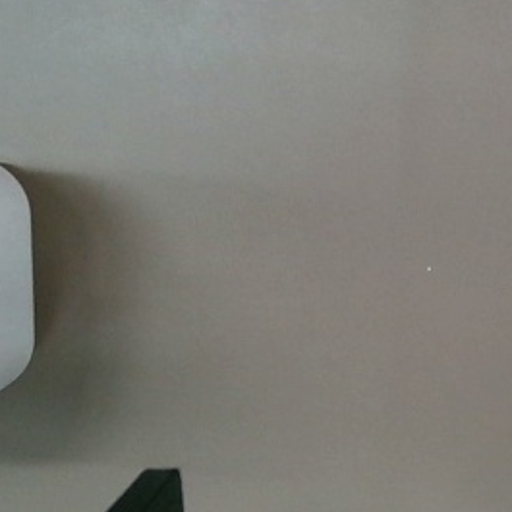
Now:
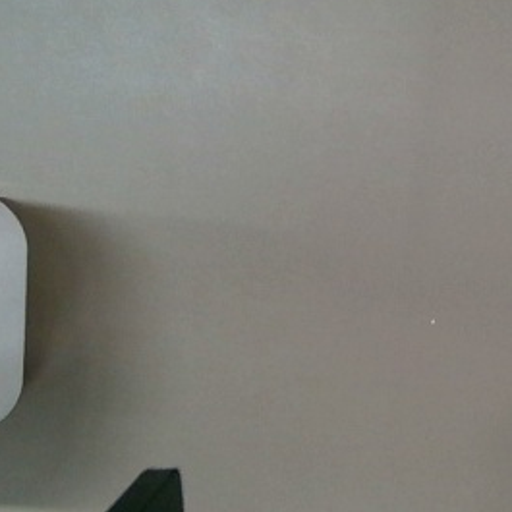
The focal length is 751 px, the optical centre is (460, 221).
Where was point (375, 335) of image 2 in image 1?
[375, 285]
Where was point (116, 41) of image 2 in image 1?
[104, 4]
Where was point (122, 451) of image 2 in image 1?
[135, 407]
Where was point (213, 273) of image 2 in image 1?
[212, 230]
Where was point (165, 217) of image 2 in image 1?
[162, 177]
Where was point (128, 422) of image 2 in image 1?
[139, 379]
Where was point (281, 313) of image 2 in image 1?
[281, 267]
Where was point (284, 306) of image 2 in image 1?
[284, 260]
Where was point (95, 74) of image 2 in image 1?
[85, 38]
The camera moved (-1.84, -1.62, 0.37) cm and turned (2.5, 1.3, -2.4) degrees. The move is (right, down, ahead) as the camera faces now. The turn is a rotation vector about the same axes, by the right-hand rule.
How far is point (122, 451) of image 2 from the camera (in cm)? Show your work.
Match in image 1: (135, 407)
Lens distortion: small
Corrected for the turn = (135, 407) rotated by (-2.5, -1.3, 2.4) degrees = (102, 430)
Parallax in y = 430 - 451 = -21 px
Pixels from centre = 430 - 221 = 209 px
Depth = (focal length × move down - pixels from centre × move ahead) / parallax = (751 × (-1.62) - 209 × 0.37) / (-21) = (-1216.62 - 77.33) / (-21) = -1293.95 / (-21) = 61.6 cm
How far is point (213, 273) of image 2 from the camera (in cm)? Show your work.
Match in image 1: (212, 230)
Lens distortion: small
Corrected for the turn = (212, 230) rotated by (-2.5, -1.3, 2.4) degrees = (192, 252)
Parallax in x = 192 - 213 = -21 px
Pixels from centre = 192 - 460 = -268 px
Depth = (focal length × move right - pixels from centre × move ahead) / parallax = (751 × (-1.84) - (-268) × 0.37) / (-21) = (-1381.84 - (-99.16)) / (-21) = -1282.68 / (-21) = 61.1 cm
